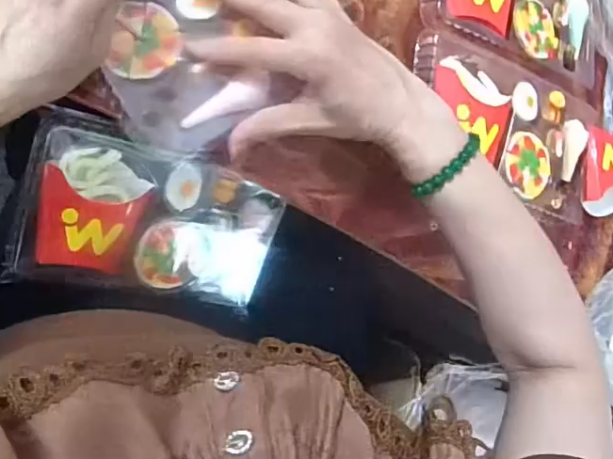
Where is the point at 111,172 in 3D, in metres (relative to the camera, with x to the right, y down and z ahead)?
(-0.135, -0.041, 0.388)

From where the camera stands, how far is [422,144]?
366mm

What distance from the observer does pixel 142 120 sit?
36.0cm

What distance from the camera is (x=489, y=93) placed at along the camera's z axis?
445 mm

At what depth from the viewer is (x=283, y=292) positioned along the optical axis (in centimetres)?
53.1

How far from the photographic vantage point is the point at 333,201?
16.66 inches

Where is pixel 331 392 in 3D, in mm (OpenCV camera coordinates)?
(12, 69, 244)

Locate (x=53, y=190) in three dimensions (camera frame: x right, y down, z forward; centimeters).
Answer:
(-16.9, -2.9, 36.4)

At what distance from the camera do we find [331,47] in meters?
0.338

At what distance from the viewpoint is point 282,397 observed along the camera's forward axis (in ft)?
0.755

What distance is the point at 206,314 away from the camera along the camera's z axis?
1.541 feet

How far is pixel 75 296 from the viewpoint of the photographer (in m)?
0.400

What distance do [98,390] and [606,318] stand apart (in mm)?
526
